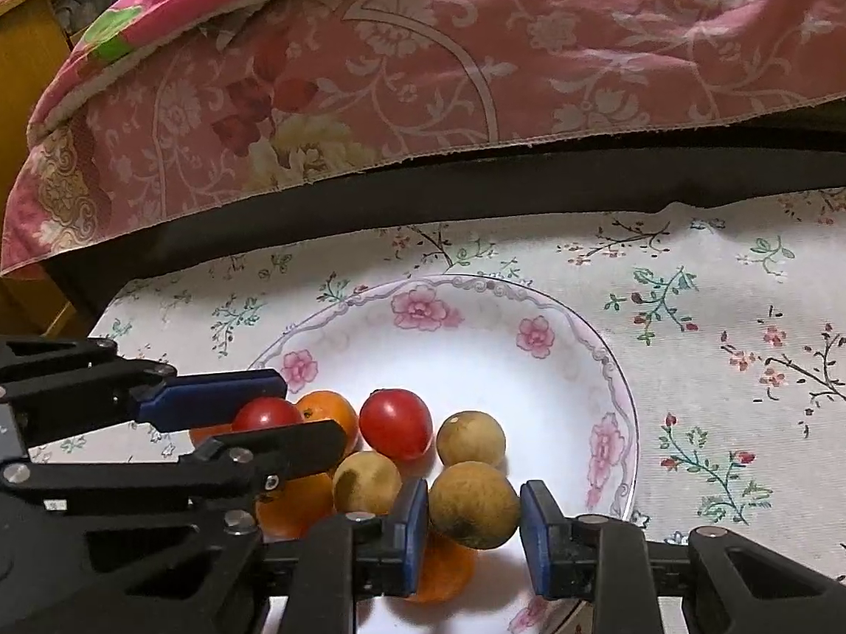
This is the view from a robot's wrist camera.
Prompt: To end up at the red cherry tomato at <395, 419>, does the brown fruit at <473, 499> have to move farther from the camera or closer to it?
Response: farther

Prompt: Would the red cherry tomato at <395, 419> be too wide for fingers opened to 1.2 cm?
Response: yes

